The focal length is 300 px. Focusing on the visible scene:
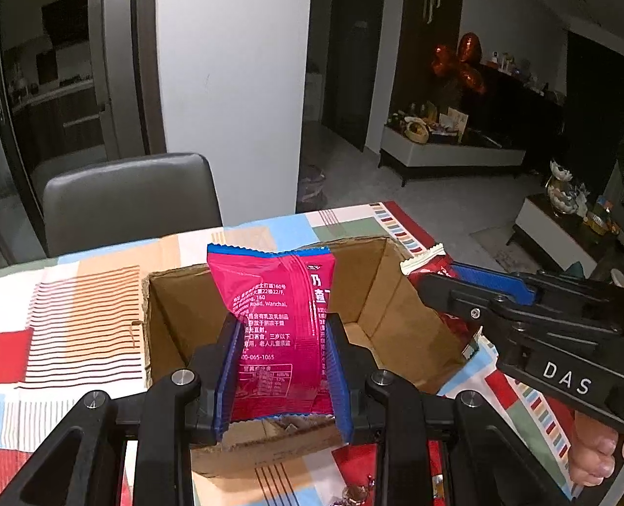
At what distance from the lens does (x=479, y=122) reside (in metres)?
2.439

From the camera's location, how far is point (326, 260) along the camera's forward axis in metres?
0.131

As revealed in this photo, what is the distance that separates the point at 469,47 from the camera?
1894 mm

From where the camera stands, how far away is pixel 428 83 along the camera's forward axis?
6.941ft

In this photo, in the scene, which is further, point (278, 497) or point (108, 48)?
point (108, 48)

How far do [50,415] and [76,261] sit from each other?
282mm

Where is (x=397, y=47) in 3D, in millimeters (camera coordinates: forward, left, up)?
(1882, -711, 1590)

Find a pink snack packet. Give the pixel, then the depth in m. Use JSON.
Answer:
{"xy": [278, 329], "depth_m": 0.108}

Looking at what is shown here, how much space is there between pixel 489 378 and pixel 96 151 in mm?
3304

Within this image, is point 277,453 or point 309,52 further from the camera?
point 309,52

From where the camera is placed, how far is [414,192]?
7.376 feet

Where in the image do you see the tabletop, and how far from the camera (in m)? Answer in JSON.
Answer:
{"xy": [56, 305], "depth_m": 0.332}

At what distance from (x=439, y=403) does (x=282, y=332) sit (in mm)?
61

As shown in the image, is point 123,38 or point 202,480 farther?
point 123,38

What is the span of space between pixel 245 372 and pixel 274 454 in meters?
0.128

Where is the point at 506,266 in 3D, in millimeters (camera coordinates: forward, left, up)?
(1665, -1277, -94)

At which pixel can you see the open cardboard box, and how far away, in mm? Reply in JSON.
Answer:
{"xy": [389, 300], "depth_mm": 311}

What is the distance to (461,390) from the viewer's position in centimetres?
32.2

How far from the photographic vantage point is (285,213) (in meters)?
1.536

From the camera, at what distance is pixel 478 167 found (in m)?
2.644
